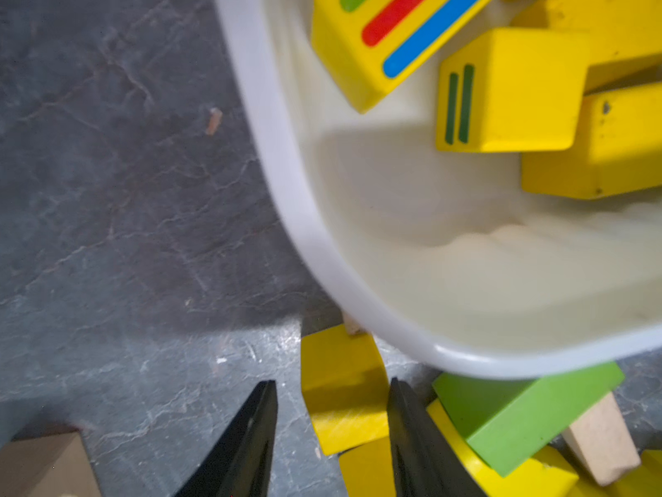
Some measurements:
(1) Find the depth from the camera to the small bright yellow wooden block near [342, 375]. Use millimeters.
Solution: approximately 94 mm
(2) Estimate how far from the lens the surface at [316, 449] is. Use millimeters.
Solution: approximately 135 mm
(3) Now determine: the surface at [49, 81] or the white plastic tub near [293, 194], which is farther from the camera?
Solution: the surface at [49, 81]
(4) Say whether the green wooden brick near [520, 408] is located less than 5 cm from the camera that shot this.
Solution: no
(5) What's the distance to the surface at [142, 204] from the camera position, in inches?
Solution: approximately 3.9 in
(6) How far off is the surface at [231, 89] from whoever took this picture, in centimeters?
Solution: approximately 9.3 cm
